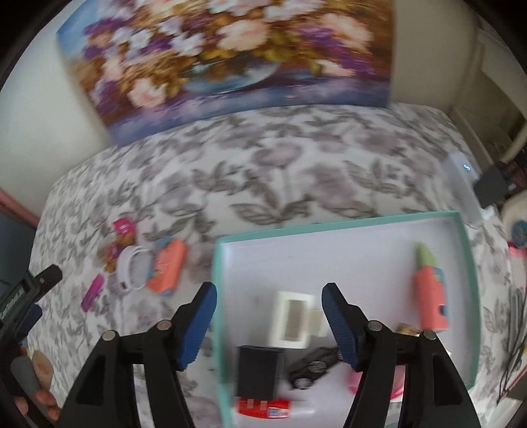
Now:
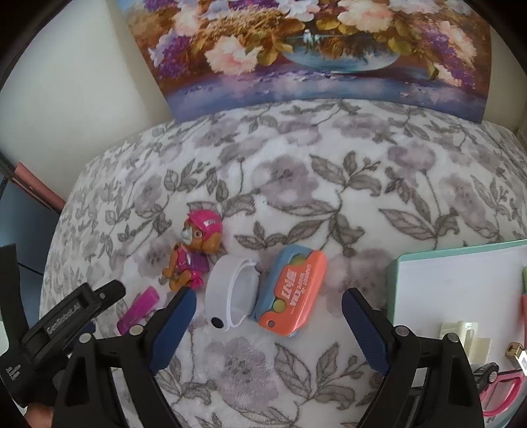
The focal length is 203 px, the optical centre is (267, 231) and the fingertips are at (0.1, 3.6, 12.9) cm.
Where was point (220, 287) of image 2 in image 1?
[122, 264]
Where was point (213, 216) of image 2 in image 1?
[128, 222]
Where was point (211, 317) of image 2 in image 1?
[120, 282]
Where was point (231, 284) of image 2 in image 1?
[127, 262]
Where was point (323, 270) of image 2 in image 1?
[182, 251]
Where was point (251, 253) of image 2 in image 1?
[149, 244]
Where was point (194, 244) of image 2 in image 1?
[117, 241]
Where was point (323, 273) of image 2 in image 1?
[181, 253]
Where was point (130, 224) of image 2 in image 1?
[87, 232]
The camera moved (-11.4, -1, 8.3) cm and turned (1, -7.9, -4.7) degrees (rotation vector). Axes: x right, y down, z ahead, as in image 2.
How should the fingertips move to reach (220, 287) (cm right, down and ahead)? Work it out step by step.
Same point in image 1: (122, 264)
Lens distortion: too large to triangulate
Estimated depth ~ 13.2 cm
Right of the camera ~ -3.1 cm
Down from the camera ~ 3.8 cm
From the fingertips = (right, down, depth) - fingertips = (-3.1, 3.8, 13.2) - (0.1, 3.6, 12.9) = (-3.2, 0.2, 0.3) cm
Is that point where the fingertips would close? maybe
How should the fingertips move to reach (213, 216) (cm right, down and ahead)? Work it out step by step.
Same point in image 1: (128, 222)
Lens distortion: too large to triangulate
Estimated depth ~ 18.1 cm
Right of the camera = (x - centre x) * depth / focal length = (213 - 267) * 18.1 / 203 = -4.8 cm
Down from the camera = (y - centre y) * depth / focal length = (216 - 231) * 18.1 / 203 = -1.3 cm
From the fingertips = (right, down, depth) - fingertips = (-4.8, -1.3, 18.1) - (0.1, 3.6, 12.9) = (-4.9, -4.9, 5.2) cm
Is that point where the fingertips would close? no
